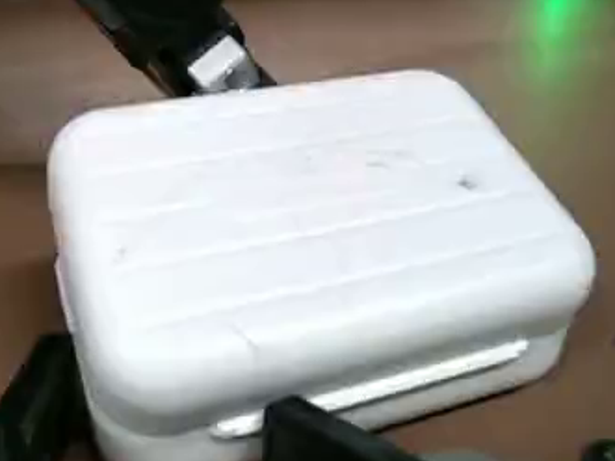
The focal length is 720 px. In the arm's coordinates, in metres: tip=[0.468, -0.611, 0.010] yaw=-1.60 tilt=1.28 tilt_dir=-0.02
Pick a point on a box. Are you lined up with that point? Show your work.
Box: at (348, 246)
Going straight down, the gripper lands at: (182, 370)
Offset right in the picture ≈ 0.034 m
Offset up in the picture ≈ -0.001 m
Picture right, in the arm's axes = (cos(yaw), sin(yaw)) = (cos(-1.60), sin(-1.60)) = (-0.029, -1.000)
Picture up, in the arm's axes = (-sin(yaw), cos(yaw)) = (1.000, -0.029)
Move = offset right · picture right + offset up · picture up = 0.034 · (-0.029, -1.000) + (-0.001) · (1.000, -0.029) = (-0.002, -0.034) m
Goal = tip + move = (0.468, -0.611) + (-0.002, -0.034) = (0.466, -0.645) m
Distance to move = √((-0.002)² + (-0.034)²) = 0.034 m
Lined up (within 0.02 m)? 0.034 ≥ 0.02, so no
